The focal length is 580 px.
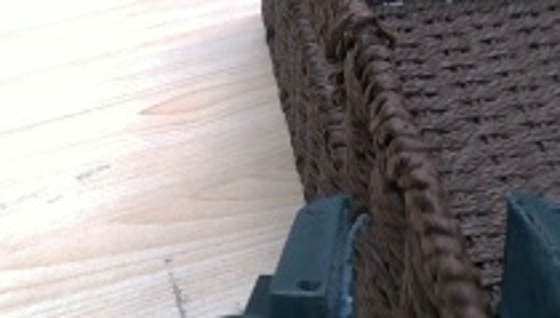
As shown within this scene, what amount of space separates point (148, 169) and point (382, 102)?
0.15m

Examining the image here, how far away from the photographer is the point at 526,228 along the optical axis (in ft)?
0.29

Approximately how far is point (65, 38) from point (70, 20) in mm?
14

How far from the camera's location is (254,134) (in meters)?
0.28

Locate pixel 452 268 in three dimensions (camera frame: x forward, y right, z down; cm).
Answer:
(9.2, 2.8, 1.8)

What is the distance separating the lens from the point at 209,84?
296 millimetres

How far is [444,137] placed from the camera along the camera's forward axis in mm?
254

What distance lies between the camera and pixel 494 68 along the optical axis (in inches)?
11.08

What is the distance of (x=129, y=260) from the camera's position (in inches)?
9.27

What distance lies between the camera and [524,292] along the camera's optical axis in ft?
0.28

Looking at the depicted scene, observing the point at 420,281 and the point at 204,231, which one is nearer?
the point at 420,281

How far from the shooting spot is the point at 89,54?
31.1 centimetres

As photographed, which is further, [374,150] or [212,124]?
[212,124]

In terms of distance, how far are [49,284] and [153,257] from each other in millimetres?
38

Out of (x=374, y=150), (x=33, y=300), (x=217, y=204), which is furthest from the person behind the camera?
(x=217, y=204)

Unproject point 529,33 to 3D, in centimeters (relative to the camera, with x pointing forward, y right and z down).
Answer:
(29.7, 13.2, -6.7)

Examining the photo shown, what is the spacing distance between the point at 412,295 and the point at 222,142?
0.556 feet

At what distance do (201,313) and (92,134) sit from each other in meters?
0.10

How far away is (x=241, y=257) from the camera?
0.769 ft

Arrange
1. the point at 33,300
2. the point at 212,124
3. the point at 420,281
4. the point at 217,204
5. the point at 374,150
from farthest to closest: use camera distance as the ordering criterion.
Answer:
the point at 212,124 > the point at 217,204 > the point at 33,300 > the point at 374,150 > the point at 420,281

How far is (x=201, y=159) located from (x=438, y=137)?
0.11m

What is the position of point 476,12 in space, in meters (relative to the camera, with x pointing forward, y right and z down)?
(0.307, 0.106, -0.079)

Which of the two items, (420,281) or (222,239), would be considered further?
(222,239)
